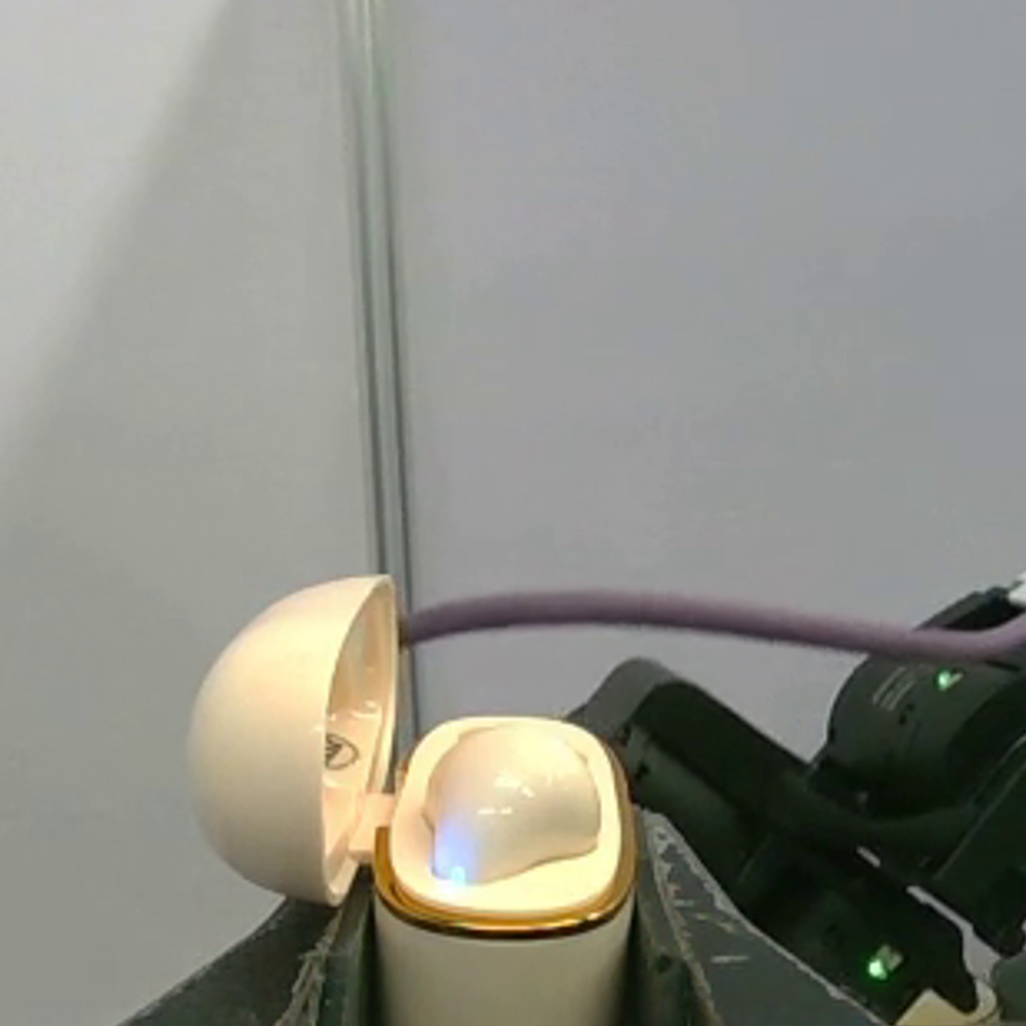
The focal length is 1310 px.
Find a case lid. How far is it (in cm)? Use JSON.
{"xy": [297, 705], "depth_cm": 10.2}
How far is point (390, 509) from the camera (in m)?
1.055
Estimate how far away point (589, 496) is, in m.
0.966
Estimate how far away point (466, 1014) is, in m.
0.103
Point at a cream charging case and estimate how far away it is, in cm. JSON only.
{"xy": [503, 971], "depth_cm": 10.2}
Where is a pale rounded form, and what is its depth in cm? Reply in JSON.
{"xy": [513, 795], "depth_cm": 11.0}
